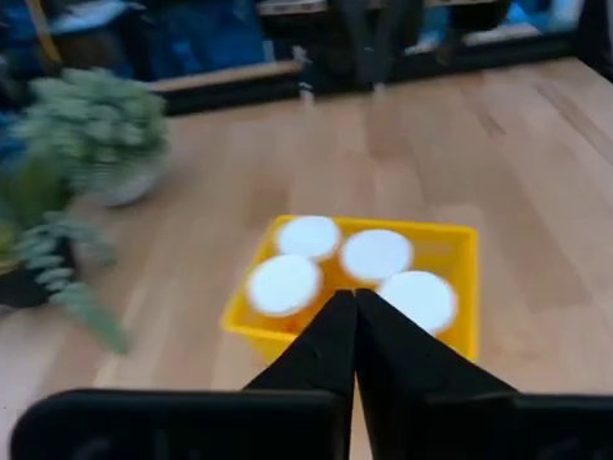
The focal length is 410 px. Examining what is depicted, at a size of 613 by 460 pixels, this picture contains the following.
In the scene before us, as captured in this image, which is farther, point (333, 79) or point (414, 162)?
point (333, 79)

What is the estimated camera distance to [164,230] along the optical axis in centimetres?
44.4

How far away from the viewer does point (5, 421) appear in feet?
0.977

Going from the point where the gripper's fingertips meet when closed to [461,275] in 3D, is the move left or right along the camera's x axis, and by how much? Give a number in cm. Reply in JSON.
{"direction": "right", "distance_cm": 9.3}

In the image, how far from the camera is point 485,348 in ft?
0.907

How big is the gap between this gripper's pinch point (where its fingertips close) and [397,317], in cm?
2.5

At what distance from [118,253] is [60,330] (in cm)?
9.4

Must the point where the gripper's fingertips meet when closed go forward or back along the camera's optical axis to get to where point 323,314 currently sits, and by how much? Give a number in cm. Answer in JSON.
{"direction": "back", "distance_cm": 2.2}

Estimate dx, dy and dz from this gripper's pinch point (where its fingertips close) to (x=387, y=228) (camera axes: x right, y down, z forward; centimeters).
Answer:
(4.7, -2.1, 19.7)

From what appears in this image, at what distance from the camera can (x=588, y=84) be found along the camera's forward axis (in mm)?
535

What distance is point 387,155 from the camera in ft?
1.584

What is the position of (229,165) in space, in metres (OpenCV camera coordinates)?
(-0.097, -0.081, 0.527)

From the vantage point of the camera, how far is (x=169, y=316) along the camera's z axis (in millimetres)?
350

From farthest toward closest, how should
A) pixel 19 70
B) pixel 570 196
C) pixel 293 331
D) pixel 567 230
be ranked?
pixel 19 70, pixel 570 196, pixel 567 230, pixel 293 331

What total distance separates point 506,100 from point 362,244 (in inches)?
15.34

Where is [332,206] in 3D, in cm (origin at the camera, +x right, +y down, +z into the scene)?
(2.7, -2.4, 42.7)

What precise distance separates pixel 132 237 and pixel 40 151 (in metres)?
0.116

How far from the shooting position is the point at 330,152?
509mm

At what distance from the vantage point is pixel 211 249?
0.407 meters

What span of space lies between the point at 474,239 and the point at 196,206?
306 millimetres

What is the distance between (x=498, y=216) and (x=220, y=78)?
22.47 inches

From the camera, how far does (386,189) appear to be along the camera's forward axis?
43.3 cm

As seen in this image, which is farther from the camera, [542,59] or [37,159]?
[542,59]

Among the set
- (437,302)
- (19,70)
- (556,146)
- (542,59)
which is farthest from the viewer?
(19,70)

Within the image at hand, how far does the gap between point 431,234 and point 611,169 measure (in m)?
0.241

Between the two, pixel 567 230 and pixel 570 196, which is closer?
pixel 567 230

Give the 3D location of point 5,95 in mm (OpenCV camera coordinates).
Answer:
(-1803, -807, 2512)
